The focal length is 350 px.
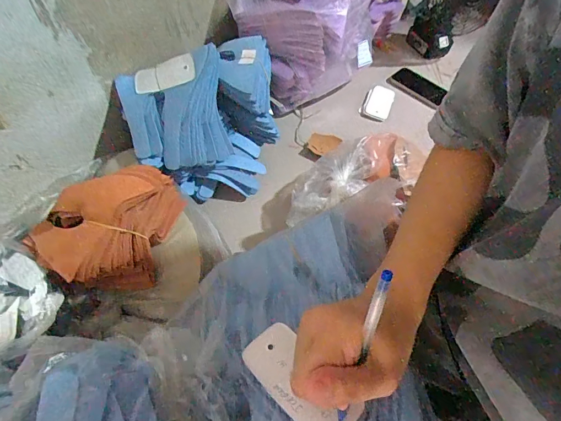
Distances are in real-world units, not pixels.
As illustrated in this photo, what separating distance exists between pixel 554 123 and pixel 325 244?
0.746 ft

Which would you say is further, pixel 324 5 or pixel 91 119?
pixel 324 5

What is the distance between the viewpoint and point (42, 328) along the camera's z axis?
15.41 inches

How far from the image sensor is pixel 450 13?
0.935 m

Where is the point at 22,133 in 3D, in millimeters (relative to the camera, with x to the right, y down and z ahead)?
(-339, -102, 458)

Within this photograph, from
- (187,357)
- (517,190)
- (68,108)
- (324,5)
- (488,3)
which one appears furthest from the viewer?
(488,3)

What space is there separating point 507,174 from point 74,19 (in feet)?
1.753

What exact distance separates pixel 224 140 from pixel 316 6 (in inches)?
13.40

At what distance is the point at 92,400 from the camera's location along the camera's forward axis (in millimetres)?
239

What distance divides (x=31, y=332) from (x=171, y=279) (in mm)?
159

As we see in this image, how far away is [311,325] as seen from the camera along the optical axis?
26.7cm

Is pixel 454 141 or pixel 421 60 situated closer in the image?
pixel 454 141

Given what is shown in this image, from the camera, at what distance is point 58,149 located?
0.518 meters

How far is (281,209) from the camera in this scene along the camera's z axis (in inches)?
25.03

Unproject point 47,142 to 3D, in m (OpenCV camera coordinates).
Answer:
(-0.333, -0.097, 0.497)

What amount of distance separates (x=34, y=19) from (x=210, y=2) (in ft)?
1.397

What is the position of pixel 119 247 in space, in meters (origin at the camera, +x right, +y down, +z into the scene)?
(-0.197, 0.045, 0.424)

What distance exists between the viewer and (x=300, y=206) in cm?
54.1

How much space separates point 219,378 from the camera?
0.298 metres

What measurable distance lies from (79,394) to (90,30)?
0.464 meters

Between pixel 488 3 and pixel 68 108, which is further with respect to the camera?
pixel 488 3

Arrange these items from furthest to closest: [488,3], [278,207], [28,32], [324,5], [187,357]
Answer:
[488,3] > [324,5] > [278,207] > [28,32] > [187,357]

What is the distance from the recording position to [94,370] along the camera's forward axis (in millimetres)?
251
